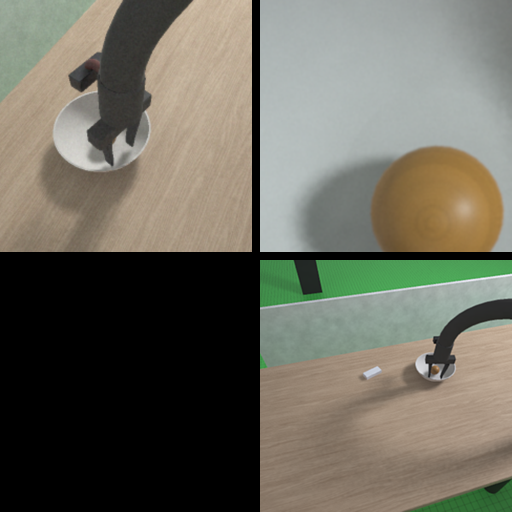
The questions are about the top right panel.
Input: Could you estimate how far the bowl near <483, 67> is from the camera? Use millimetres. No need to be exact.
Output: 146 mm.
Input: Could you estimate how far the ball near <436, 212> is from the camera? Use millimetres. No need to be exact.
Output: 109 mm.
Input: Could you estimate how far the spot at pixel <261, 82> is from the camera? Use millimetres. No need to be exact.
Output: 145 mm.
